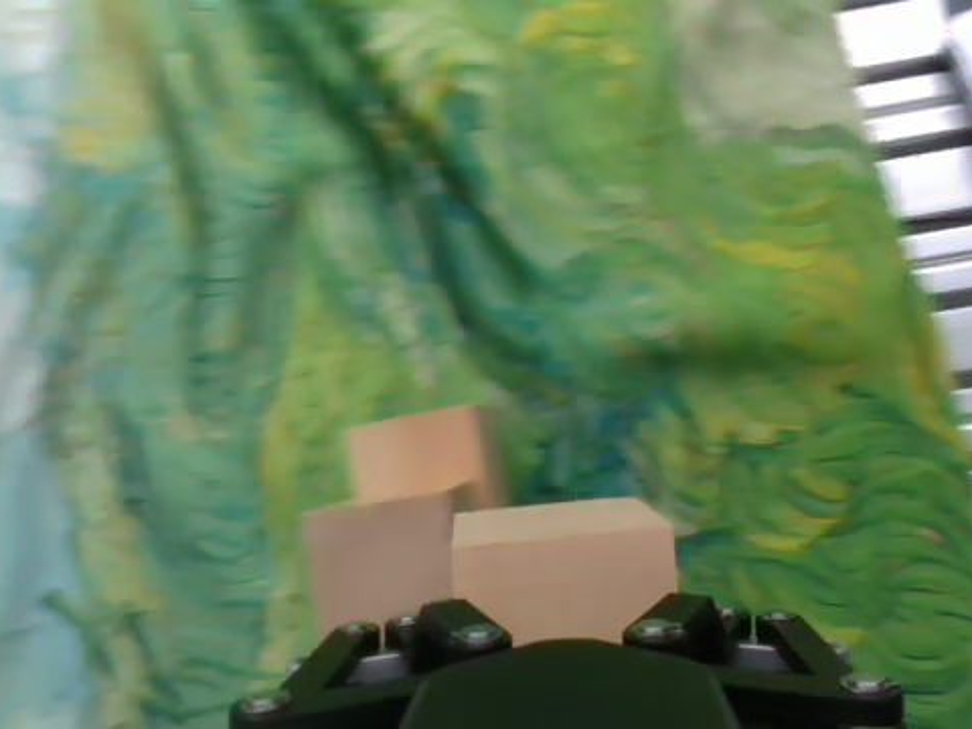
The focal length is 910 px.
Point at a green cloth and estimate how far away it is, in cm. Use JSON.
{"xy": [408, 205], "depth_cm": 45.9}
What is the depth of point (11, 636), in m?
0.46
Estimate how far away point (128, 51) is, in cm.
47.5
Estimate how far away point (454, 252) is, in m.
0.45
